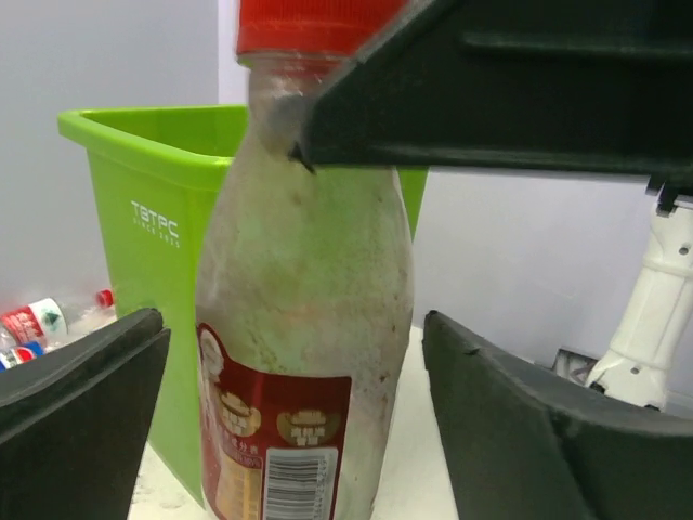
point 363,48 depth (from camera) (millimeters): 87
Euclidean distance the cloudy plastic bottle @ 305,282 to the lime-green bin @ 148,206 (millimeters): 310
the lime-green bin @ 148,206 range from camera (millimeters): 363
lens-to-cloudy plastic bottle @ 305,282 distance (millimeters): 96
